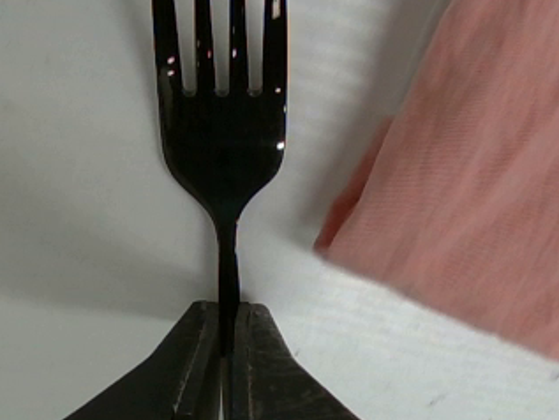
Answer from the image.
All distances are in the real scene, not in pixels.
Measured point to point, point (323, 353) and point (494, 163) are 5.9 cm apart.
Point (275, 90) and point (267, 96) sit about 0.2 cm from each other.
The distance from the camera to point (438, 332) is 15.8 cm.
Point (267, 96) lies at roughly 12.7 cm from the camera.
